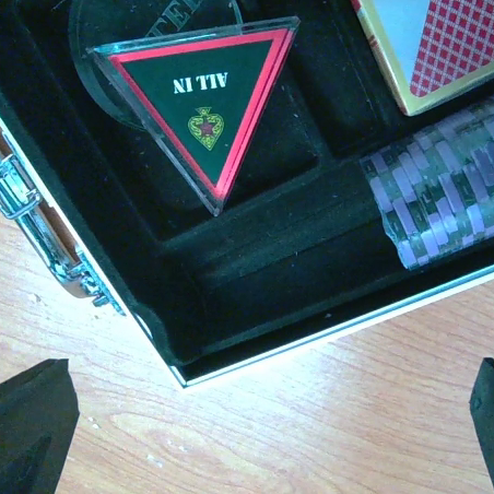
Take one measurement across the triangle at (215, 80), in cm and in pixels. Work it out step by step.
Actual size: about 6.1 cm
Endpoints: (150, 133), (295, 17)
Size in the image = sqrt((295 - 150)^2 + (133 - 17)^2) = 186 px
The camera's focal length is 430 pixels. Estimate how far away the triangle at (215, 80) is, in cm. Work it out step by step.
Distance = focal length * actual size / size in the image = 430 * 6.1 / 186 = 14.1 cm
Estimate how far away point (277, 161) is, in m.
0.152
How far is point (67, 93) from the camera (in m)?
0.152
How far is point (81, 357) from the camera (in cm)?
21.3
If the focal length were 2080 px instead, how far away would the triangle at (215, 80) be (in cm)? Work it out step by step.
Distance = focal length * actual size / size in the image = 2080 * 6.1 / 186 = 68.2 cm
